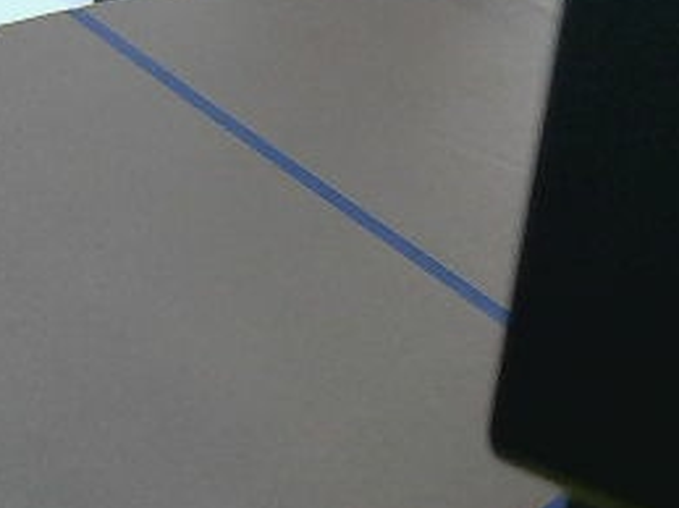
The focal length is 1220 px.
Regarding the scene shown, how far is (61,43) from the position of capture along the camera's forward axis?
2.228 feet

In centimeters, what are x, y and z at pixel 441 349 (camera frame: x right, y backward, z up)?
(4.4, -52.4, -4.1)

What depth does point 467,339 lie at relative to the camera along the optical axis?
1.750 feet

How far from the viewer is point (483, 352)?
0.53 meters

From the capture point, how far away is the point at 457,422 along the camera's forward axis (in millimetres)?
489

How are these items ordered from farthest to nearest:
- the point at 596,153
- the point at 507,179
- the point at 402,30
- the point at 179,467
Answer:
1. the point at 402,30
2. the point at 507,179
3. the point at 179,467
4. the point at 596,153

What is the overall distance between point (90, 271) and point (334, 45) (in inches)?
10.25

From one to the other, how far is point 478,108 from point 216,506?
1.122 feet

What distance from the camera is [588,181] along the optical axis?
0.318 feet

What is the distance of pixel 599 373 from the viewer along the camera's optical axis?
0.10m

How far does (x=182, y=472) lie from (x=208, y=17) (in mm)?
356

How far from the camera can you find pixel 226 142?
2.060ft

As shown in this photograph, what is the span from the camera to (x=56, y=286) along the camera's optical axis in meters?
0.52

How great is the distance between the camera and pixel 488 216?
0.62 m

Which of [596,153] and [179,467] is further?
[179,467]

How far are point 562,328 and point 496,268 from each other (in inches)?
18.83

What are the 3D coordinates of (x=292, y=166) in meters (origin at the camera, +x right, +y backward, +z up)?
(-0.022, -0.621, 0.043)

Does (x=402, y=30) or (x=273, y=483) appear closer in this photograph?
(x=273, y=483)

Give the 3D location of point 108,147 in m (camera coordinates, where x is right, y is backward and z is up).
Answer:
(-0.107, -0.608, 0.049)

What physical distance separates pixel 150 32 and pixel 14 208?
18.2 cm

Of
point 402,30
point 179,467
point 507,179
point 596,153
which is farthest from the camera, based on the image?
point 402,30

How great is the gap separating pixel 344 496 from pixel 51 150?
0.793ft
